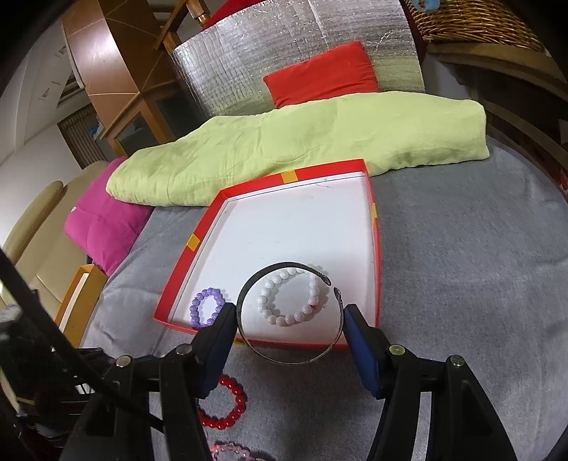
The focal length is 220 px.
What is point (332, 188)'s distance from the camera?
30.9cm

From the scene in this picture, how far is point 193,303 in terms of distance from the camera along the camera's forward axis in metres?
0.253

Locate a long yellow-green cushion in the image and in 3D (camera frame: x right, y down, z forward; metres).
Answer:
[302, 142], at (0.025, -0.186, 0.344)

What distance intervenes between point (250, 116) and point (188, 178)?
0.361 metres

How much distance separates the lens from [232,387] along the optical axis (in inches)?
6.48

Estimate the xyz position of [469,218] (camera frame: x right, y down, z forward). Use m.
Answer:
(0.219, -0.038, 0.195)

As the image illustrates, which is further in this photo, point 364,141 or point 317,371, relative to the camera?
point 364,141

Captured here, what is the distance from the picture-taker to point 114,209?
46.9 centimetres

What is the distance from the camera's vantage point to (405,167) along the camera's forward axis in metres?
0.299

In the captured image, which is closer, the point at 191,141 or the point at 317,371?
the point at 317,371

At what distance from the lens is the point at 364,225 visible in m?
0.240

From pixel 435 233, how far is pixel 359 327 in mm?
180

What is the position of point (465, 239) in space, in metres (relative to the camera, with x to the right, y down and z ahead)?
(0.196, -0.012, 0.182)

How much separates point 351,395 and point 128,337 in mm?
336

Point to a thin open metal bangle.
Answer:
[284,356]

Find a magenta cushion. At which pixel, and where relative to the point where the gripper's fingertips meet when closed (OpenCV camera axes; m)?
(103,227), offset (-0.521, -0.101, 0.322)

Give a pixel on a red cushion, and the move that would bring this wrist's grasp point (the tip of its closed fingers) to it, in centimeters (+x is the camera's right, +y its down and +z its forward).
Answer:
(323,78), offset (12.4, -63.7, 45.2)

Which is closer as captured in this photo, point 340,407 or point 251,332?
point 340,407

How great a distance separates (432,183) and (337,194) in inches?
5.76

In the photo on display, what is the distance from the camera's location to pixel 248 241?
299 mm

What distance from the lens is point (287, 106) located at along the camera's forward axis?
580 millimetres
